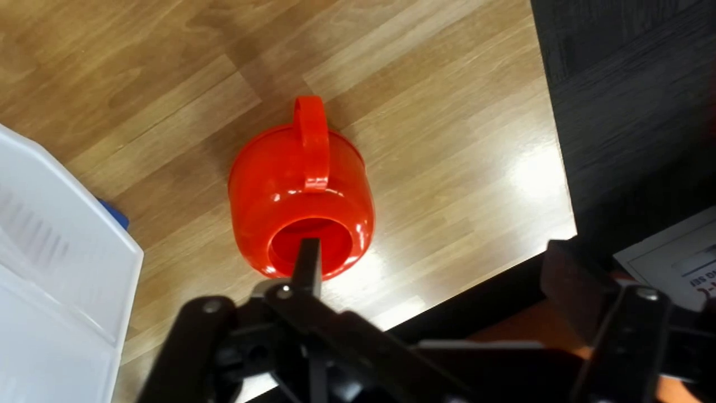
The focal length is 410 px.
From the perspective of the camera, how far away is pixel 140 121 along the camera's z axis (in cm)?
30.1

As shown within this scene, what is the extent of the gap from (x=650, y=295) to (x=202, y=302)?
12.3 cm

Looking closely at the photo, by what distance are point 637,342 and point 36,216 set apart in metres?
0.26

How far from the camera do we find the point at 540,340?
1796 mm

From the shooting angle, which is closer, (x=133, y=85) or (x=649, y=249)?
(x=133, y=85)

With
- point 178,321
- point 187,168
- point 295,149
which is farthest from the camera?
point 187,168

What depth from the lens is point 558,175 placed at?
42.0cm

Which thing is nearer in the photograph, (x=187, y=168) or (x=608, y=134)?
(x=187, y=168)

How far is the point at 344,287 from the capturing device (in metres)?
0.47

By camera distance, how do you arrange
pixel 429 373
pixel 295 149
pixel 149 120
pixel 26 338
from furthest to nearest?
1. pixel 149 120
2. pixel 295 149
3. pixel 26 338
4. pixel 429 373

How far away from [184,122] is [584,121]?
1513 mm

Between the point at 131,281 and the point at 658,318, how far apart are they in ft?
0.94

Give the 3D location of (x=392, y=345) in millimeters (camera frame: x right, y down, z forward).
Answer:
(7, 30, 88)

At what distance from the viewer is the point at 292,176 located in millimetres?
269

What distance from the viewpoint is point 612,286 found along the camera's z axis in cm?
12.8

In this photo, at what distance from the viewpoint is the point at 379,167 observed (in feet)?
1.22

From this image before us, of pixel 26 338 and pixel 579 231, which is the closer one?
pixel 26 338

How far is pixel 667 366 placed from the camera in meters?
0.11

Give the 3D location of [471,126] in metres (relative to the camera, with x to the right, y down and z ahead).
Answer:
(0.100, -0.068, 0.362)

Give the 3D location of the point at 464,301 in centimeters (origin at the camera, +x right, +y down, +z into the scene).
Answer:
(52.9, 48.7, 204.7)

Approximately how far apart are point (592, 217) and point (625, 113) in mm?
541

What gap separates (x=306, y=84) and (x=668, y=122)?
1736mm

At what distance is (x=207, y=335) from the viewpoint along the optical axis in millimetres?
96
